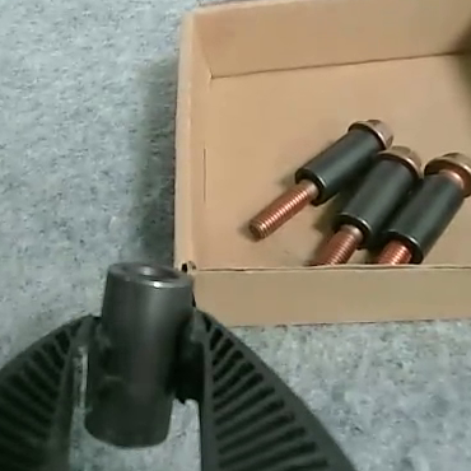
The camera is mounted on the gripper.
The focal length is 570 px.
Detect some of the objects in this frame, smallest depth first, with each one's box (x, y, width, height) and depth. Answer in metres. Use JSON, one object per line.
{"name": "copper bolt", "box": [376, 241, 36, 24], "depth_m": 0.205}
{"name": "copper bolt", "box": [311, 224, 53, 42], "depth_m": 0.211}
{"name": "copper bolt", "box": [248, 181, 70, 58], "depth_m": 0.230}

